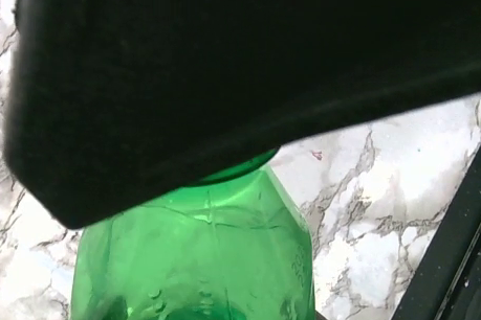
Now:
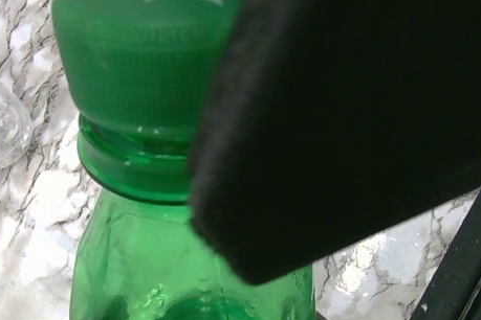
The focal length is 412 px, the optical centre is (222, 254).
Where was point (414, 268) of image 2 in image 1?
[384, 291]
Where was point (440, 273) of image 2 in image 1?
[407, 297]
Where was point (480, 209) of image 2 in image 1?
[441, 238]
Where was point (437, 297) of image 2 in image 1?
[405, 319]
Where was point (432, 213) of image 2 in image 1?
[399, 241]
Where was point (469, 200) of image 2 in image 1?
[432, 229]
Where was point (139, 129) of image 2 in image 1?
moved
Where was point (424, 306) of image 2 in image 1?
out of view
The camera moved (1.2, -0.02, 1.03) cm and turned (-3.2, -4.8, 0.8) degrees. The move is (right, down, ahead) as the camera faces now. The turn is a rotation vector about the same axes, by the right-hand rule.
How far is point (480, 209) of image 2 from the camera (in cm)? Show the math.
Match in image 1: (441, 238)
Lens distortion: small
Without the rotation = (441, 238) rotated by (3.2, 4.8, -0.8) degrees = (488, 210)
Shift in x = 488 − 480 = 8 px, too small to triangulate
Depth ≈ 28.9 cm
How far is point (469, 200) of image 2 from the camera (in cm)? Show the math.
Match in image 1: (432, 229)
Lens distortion: small
Without the rotation = (432, 229) rotated by (3.2, 4.8, -0.8) degrees = (478, 201)
Shift in x = 478 − 469 = 9 px, too small to triangulate
Depth ≈ 28.8 cm
